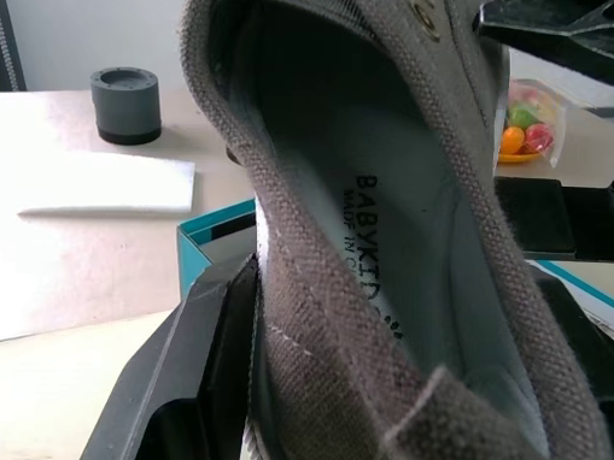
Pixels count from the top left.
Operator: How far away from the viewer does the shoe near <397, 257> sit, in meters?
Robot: ~0.096 m
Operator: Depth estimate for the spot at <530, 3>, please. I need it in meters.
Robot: ~0.096 m
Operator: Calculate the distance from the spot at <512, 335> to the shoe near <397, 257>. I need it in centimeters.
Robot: ~3.5 cm
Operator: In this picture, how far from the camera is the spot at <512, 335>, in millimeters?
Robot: ~64 mm
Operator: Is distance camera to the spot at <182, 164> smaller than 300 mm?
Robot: nope
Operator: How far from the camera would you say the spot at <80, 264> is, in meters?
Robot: ~0.339 m
